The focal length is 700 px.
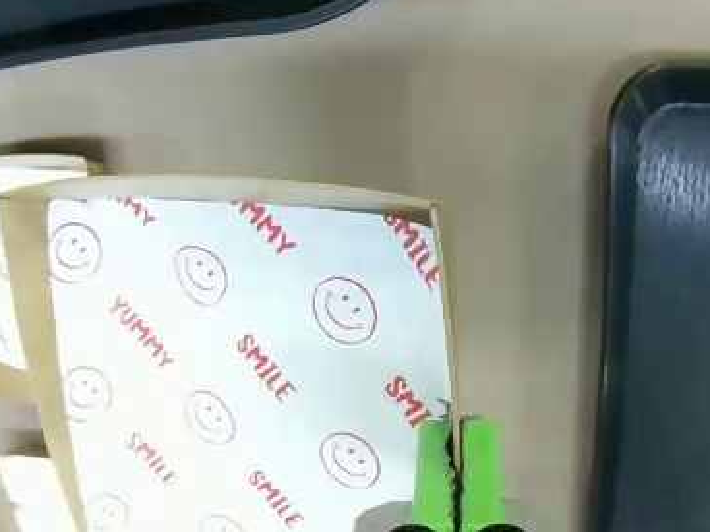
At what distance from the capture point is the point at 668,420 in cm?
35.0

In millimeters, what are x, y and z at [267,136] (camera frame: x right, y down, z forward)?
(-45, -66, 355)

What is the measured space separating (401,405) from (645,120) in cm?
22.2

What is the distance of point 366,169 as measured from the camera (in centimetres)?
35.0

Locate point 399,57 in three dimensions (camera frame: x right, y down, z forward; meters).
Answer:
(0.020, -0.102, 0.332)

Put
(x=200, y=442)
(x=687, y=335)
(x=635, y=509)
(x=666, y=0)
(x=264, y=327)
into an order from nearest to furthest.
(x=264, y=327), (x=200, y=442), (x=666, y=0), (x=687, y=335), (x=635, y=509)

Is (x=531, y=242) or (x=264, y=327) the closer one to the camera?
(x=264, y=327)

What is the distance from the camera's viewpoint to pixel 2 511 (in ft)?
1.548

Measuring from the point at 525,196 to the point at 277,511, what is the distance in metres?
0.209

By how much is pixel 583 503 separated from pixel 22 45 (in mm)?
419

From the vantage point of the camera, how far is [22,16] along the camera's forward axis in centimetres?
36.1

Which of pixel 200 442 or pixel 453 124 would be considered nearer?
pixel 200 442

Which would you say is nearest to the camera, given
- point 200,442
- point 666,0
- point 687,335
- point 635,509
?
point 200,442

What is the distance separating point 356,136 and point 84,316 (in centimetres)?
18.6

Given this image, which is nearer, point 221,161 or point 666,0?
point 666,0

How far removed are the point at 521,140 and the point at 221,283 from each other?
0.204m

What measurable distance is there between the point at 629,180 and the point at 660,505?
0.194m

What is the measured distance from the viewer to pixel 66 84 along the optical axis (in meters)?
0.368

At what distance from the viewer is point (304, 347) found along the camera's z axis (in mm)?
171

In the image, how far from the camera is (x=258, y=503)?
194mm

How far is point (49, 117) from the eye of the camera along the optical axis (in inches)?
14.78

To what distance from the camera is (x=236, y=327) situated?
6.98 inches

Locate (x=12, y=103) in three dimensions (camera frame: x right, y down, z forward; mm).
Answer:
(-206, -95, 378)
